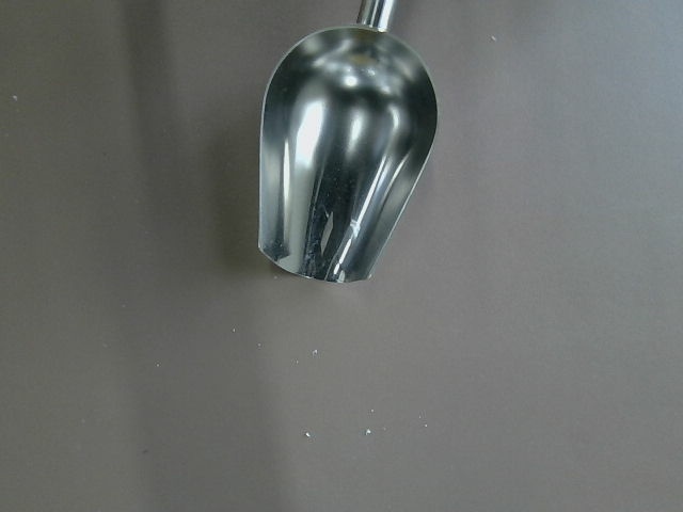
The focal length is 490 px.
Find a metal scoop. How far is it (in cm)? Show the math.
Location: (342, 161)
Edges: (346, 282), (349, 26)
Span in the image = √((349 − 346)² + (282 − 26)²) = 256 px
True span ≈ 14.3 cm
Depth = focal length × true span / span in the image = 490 × 14.3 / 256 = 27.4 cm
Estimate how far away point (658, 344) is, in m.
0.317
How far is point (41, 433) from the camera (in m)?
0.318
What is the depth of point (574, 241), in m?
0.312
